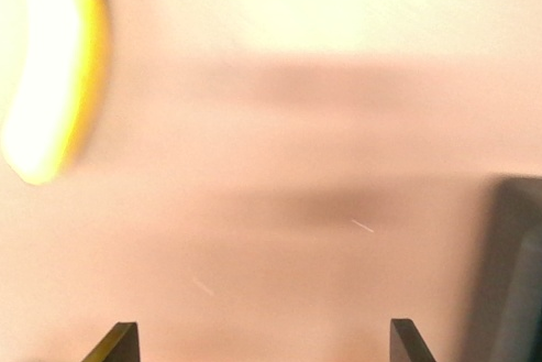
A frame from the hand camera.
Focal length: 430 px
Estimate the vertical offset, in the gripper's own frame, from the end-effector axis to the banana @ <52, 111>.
0.091 m up
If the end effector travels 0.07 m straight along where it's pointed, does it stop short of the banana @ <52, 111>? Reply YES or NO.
YES
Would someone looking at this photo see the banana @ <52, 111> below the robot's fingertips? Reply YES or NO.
NO
